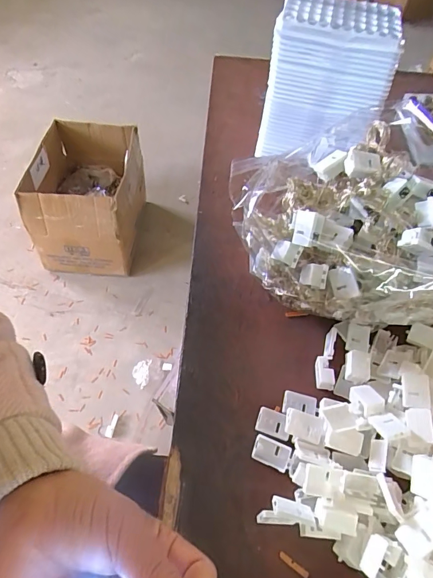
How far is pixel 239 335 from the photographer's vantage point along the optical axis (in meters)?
0.369

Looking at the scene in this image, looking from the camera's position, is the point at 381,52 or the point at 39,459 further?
the point at 381,52

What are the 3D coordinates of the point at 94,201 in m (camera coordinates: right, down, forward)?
(-0.328, -0.234, 1.059)

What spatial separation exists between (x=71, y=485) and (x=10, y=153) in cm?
169.5

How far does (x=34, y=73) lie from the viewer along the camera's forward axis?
6.361 feet

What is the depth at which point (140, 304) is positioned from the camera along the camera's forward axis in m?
1.245

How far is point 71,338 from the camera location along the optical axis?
114.9 centimetres

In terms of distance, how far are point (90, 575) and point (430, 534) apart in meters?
0.204

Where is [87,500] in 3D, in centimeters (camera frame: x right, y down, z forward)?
(-6.7, 11.0, 20.5)

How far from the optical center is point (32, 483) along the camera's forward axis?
21.6 cm

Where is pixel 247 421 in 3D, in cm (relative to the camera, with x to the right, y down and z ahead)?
(2.5, 10.8, 32.3)

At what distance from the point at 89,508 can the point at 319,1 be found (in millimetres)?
498

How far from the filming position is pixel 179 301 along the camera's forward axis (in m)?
1.247

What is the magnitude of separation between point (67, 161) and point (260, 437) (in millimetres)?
1300

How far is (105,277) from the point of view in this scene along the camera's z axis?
128.4 cm

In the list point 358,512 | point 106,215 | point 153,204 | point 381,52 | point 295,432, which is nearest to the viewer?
point 358,512

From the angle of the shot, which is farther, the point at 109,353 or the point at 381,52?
the point at 109,353

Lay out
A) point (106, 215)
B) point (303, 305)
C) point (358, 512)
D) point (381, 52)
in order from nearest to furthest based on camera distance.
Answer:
1. point (358, 512)
2. point (303, 305)
3. point (381, 52)
4. point (106, 215)

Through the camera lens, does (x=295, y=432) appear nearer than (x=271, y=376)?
Yes

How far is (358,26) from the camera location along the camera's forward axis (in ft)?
1.297

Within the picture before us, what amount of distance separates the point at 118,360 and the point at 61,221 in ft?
1.373

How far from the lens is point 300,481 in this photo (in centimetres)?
27.8

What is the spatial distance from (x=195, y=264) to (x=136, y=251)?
40.00 inches
